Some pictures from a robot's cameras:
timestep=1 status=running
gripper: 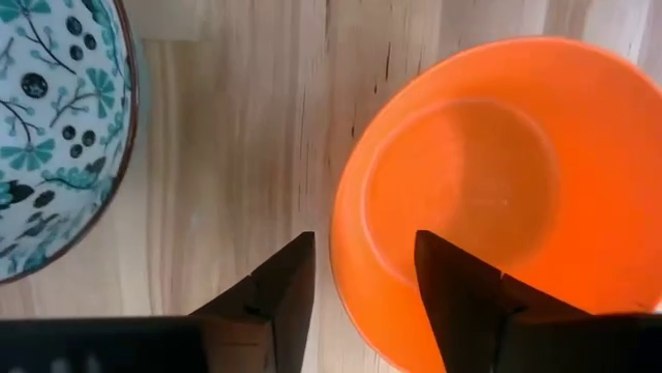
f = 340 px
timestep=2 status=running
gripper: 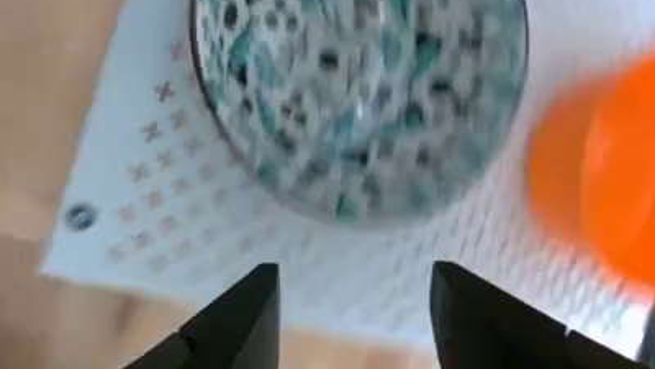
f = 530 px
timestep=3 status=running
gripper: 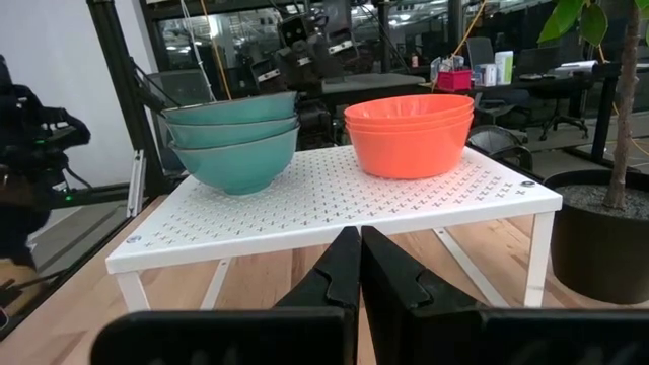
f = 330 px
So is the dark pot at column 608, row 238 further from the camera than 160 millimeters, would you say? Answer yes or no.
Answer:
yes
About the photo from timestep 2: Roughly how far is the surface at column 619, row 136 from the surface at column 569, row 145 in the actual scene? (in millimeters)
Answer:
Roughly 72 millimeters.
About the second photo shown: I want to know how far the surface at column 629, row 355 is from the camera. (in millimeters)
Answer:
Approximately 313 millimeters.
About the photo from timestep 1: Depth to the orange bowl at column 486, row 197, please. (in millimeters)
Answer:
The depth is 140 millimeters.
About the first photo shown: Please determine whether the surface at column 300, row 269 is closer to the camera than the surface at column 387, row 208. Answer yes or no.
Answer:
yes
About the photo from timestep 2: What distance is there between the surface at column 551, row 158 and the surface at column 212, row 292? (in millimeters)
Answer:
It's about 164 millimeters.
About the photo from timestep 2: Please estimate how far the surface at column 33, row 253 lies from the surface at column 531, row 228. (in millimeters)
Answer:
275 millimeters or so.
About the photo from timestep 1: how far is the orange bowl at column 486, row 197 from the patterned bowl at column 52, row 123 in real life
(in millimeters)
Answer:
About 171 millimeters.
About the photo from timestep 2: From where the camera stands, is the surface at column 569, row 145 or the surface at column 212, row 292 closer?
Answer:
The surface at column 212, row 292 is closest.
